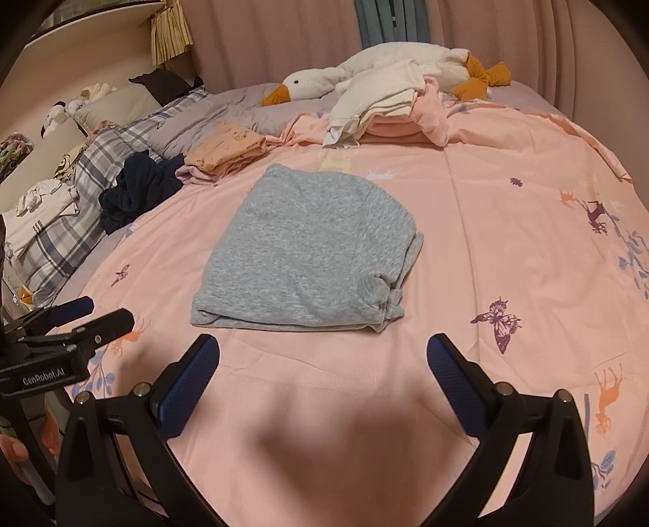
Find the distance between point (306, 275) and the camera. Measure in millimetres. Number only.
235
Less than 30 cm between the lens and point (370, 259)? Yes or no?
Yes
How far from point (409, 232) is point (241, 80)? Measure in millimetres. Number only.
1535
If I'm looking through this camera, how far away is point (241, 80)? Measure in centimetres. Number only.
114.2
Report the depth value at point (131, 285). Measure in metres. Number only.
0.333
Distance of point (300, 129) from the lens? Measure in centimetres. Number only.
56.1
